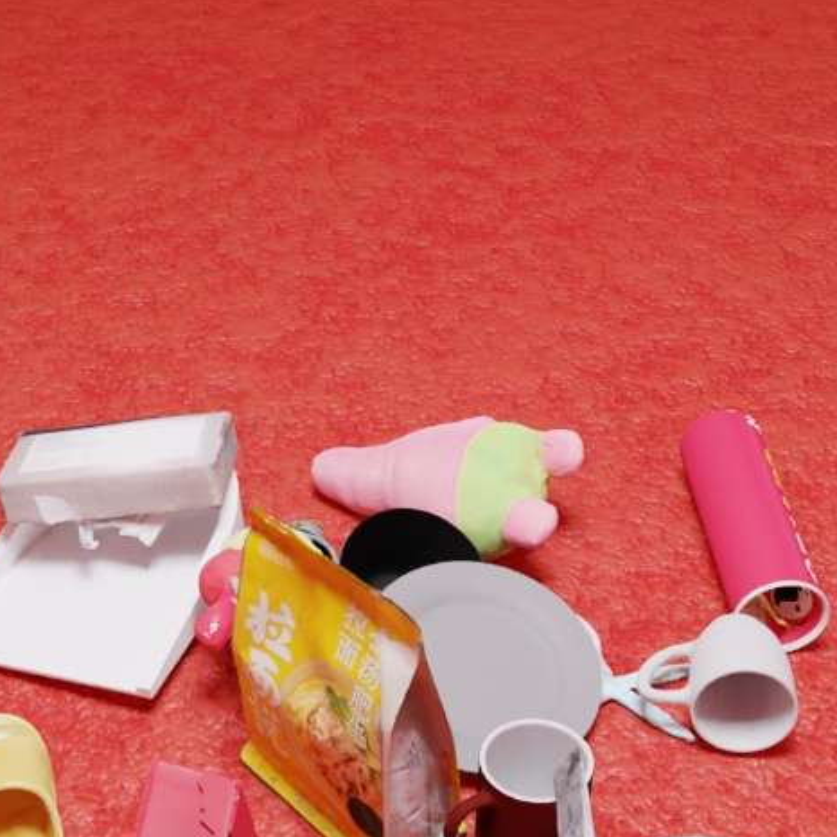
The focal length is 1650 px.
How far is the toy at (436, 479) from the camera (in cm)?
133.5
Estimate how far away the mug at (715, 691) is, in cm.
117.3
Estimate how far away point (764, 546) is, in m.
1.256
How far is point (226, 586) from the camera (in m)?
1.183
